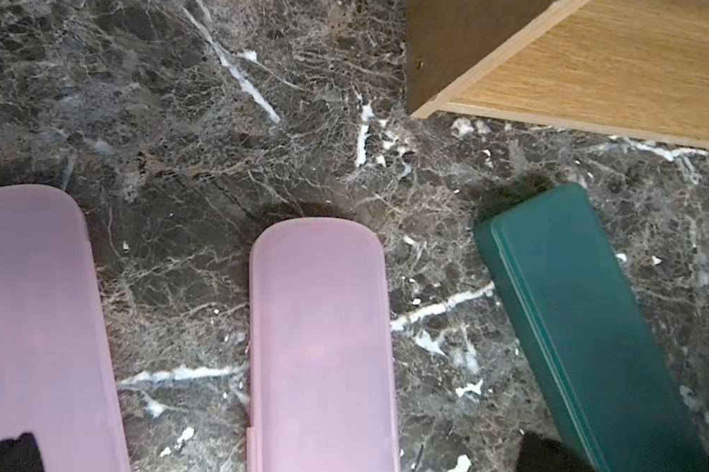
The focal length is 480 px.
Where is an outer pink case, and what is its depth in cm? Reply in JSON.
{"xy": [325, 421], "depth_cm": 23.7}
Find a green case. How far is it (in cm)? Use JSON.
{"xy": [622, 418], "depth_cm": 26.0}
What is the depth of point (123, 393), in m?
0.23
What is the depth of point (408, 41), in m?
0.31
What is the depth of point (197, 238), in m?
0.26
